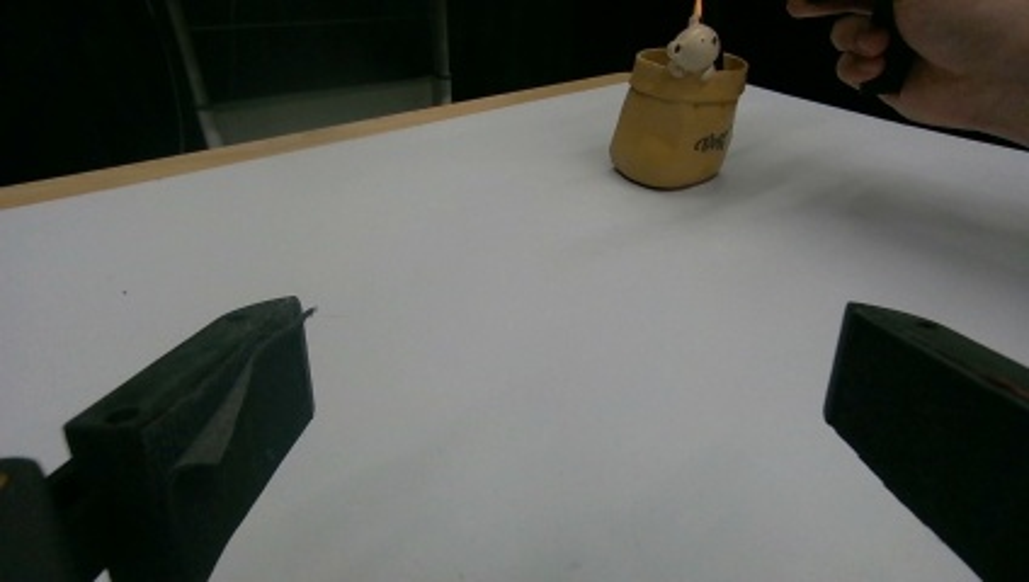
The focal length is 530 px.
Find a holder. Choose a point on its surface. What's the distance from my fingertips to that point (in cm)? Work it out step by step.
Where the fingertips would meet: pixel (563, 321), depth ≈ 11.2 cm
Holder: pixel (678, 129), depth ≈ 33.4 cm
Forward = object depth - fingertip depth = 33.4 - 11.2 = 22.2 cm
Right of the fingertips ≈ 9.5 cm
Down from the fingertips ≈ -10.9 cm
Total distance = sqrt(forward^2 + right^2 + down^2) = sqrt(22.2^2 + 9.5^2 + (-10.9)^2) = 26.5 cm
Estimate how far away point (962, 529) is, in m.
0.069
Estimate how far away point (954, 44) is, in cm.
27.4
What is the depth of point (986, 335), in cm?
24.3
